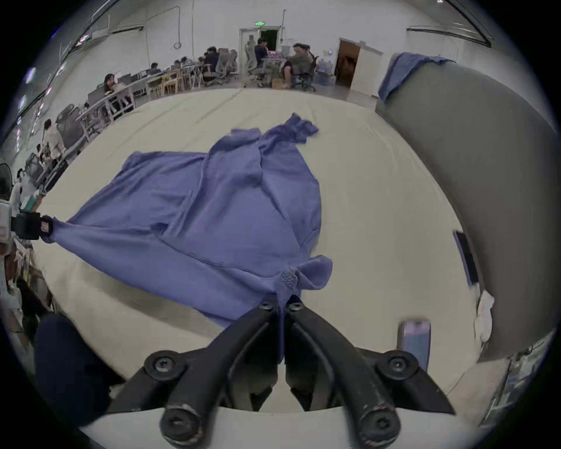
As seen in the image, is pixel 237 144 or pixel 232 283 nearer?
pixel 232 283

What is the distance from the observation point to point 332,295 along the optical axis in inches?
8.05

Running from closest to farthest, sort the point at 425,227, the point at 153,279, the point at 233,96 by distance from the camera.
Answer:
the point at 153,279 < the point at 425,227 < the point at 233,96

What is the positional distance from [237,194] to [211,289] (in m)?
0.133

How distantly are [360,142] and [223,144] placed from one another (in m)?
0.438

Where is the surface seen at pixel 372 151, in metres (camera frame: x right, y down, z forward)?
(0.301, -0.238, 0.455)

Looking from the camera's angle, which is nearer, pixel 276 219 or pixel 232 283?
pixel 232 283

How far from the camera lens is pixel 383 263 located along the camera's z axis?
0.235m

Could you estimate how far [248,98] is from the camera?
706 mm

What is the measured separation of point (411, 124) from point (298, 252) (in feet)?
2.786

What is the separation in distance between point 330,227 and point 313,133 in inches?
14.10

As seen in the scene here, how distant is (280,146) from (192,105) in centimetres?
66.4

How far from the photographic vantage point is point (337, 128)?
53.2 cm

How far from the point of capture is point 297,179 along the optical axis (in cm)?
28.7

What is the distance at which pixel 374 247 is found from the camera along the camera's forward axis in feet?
0.827

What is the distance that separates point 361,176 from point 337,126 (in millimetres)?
314

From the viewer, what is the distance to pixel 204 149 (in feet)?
1.250

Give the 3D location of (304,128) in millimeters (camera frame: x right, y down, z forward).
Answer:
(77, -305, 468)

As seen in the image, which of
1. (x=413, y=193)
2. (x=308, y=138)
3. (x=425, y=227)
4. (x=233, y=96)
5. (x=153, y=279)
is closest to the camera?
(x=153, y=279)

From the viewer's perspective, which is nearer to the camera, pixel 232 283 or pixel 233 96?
pixel 232 283

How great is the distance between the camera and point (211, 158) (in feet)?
1.127

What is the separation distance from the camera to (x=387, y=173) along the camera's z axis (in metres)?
0.389

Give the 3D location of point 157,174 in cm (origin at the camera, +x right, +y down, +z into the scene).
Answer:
(-28.7, -11.6, 30.9)
